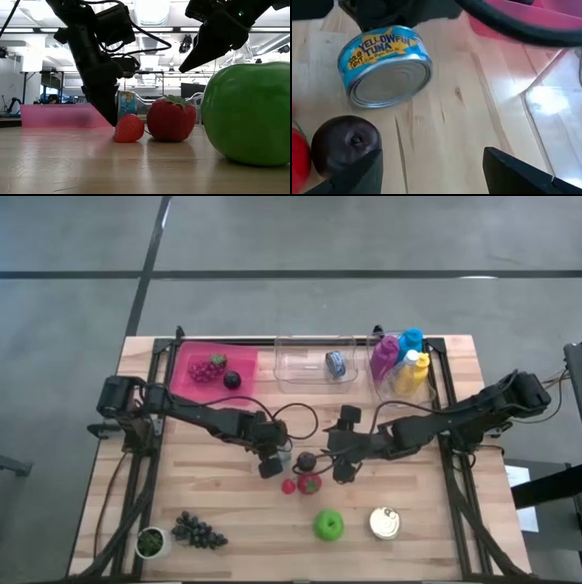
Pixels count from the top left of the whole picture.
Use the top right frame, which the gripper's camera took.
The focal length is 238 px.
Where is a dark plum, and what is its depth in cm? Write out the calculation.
Location: (346, 144)
Edges: (311, 159), (372, 123)
Size in the image = sqrt((372 - 311)**2 + (159 - 123)**2) = 71 px
Actual size ~ 5.4 cm
Distance = focal length * actual size / size in the image = 238 * 5.4 / 71 = 18.1 cm
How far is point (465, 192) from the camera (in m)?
0.239
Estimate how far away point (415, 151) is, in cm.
24.4
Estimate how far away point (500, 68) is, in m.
0.335
